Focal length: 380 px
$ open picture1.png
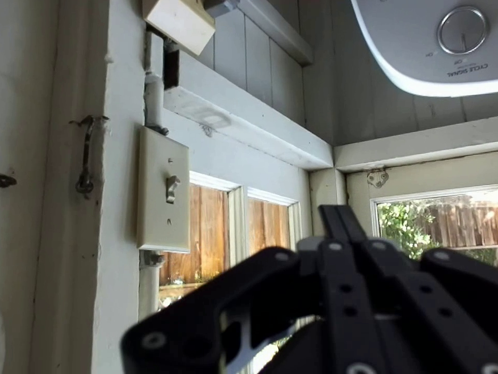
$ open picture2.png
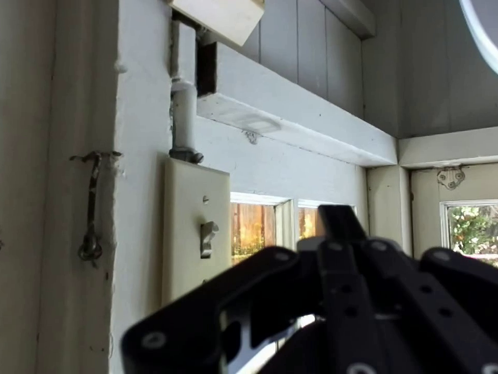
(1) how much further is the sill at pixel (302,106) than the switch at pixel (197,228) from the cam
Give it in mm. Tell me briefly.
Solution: 131 mm.
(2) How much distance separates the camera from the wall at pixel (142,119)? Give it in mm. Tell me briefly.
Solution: 254 mm, roughly.
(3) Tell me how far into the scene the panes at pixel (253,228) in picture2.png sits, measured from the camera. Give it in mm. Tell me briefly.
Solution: Estimated at 436 mm.
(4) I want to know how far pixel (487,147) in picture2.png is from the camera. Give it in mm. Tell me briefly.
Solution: 553 mm.
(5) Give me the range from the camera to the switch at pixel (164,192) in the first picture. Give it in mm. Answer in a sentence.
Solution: Its depth is about 361 mm.
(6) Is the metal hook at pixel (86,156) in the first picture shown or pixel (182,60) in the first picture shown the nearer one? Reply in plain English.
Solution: The metal hook at pixel (86,156) in the first picture shown, I think.
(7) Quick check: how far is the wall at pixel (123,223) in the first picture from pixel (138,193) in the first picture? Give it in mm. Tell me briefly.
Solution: Just about 31 mm.
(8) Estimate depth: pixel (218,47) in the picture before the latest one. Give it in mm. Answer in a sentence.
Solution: Pixel (218,47) in the picture before the latest one sits about 572 mm away.
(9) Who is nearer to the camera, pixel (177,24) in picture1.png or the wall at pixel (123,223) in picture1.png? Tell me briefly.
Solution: Closer: the wall at pixel (123,223) in picture1.png
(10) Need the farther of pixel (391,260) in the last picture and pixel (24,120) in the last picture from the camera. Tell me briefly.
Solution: Probably pixel (24,120) in the last picture.
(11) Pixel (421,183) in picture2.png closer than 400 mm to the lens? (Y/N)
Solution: N
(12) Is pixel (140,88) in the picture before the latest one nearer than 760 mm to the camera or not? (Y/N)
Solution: Y
